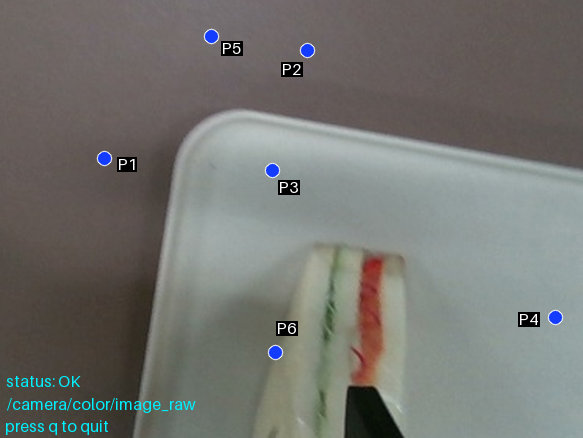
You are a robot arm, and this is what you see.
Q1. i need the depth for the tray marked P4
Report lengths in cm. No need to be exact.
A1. 34 centimetres.

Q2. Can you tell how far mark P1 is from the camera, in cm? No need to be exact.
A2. 31 centimetres.

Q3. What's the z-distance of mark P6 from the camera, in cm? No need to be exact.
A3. 33 centimetres.

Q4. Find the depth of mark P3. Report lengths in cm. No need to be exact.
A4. 31 centimetres.

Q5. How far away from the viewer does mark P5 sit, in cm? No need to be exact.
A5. 30 centimetres.

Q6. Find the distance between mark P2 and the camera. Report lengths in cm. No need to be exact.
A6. 30 centimetres.

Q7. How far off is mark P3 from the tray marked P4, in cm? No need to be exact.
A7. 17 centimetres.

